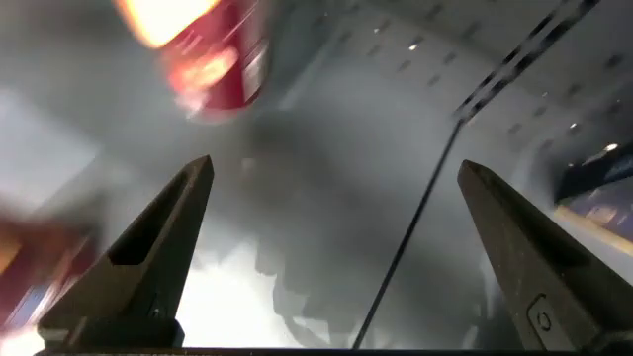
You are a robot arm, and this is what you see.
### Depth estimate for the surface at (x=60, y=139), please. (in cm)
23 centimeters.

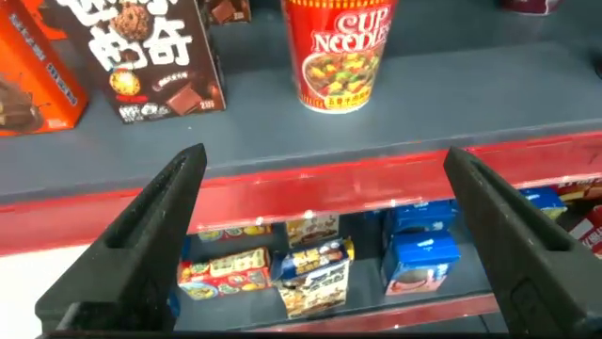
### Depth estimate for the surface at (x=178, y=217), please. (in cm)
10 centimeters.

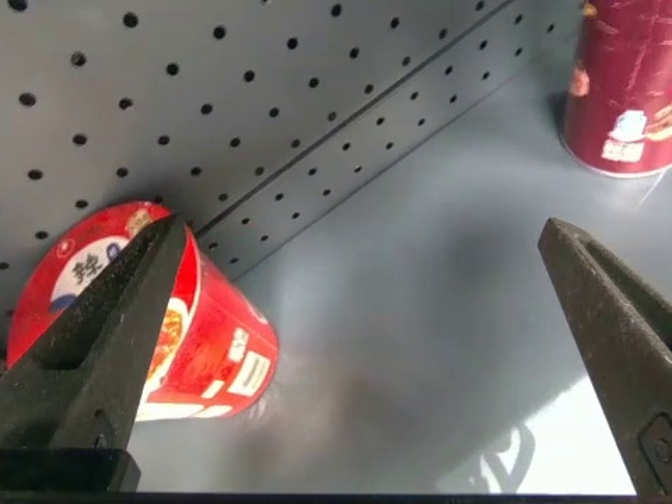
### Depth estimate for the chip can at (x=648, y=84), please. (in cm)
20 centimeters.

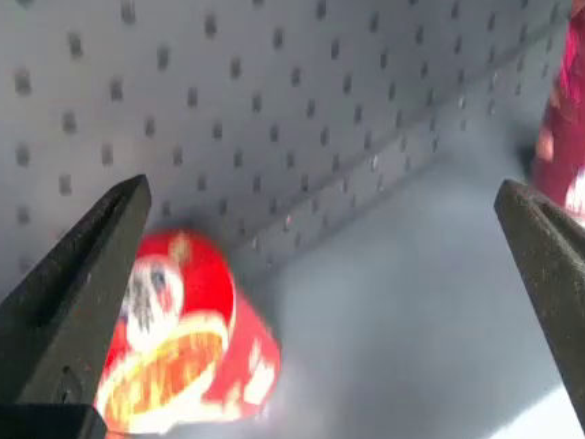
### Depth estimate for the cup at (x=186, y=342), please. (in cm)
22 centimeters.

